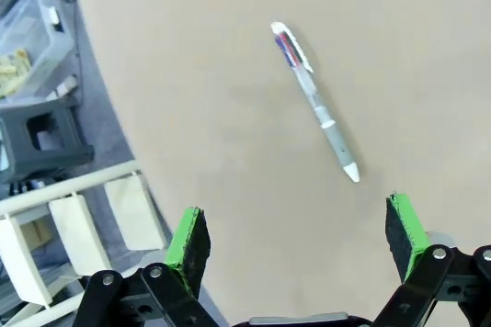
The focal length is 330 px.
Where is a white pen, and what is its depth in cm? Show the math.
Location: (315, 101)
Edge pixels: (276, 22), (360, 179)
Size in pixels = sqrt((360 - 276)**2 + (179 - 22)**2) = 178 px
Physical size ~ 14.2 cm
Distance = focal length * physical size / size in pixels = 330 * 14.2 / 178 = 26.3 cm
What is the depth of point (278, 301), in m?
0.292
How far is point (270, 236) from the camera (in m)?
0.285
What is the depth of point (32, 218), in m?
1.370
